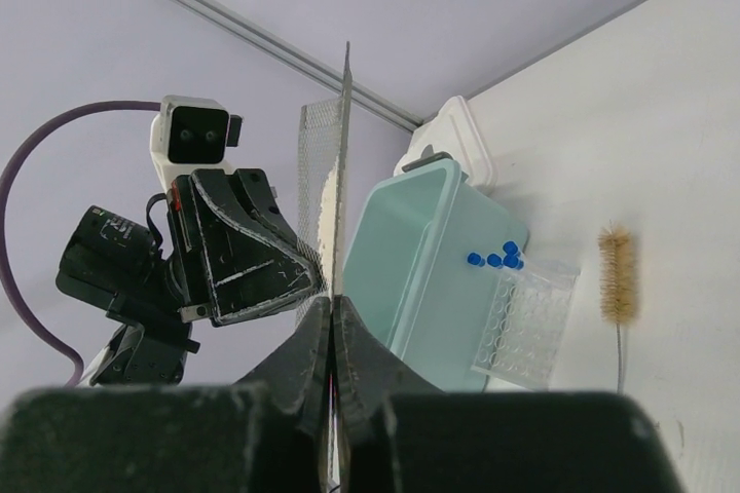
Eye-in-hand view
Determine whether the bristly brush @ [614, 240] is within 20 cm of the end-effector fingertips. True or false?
False

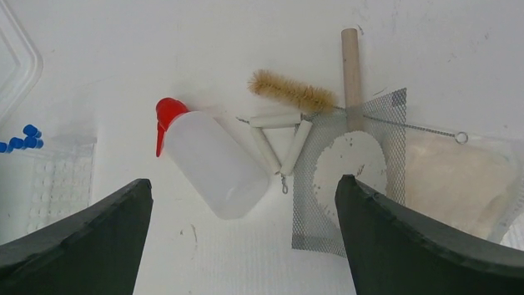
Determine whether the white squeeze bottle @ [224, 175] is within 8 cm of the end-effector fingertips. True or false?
False

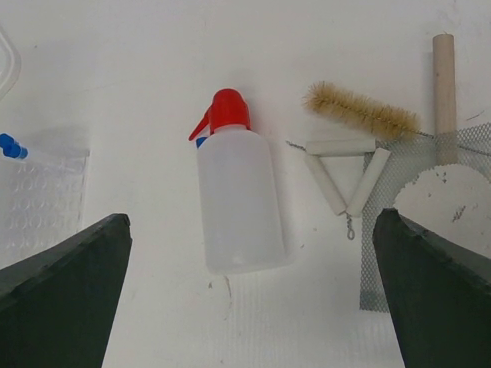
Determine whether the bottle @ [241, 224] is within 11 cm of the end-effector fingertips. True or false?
False

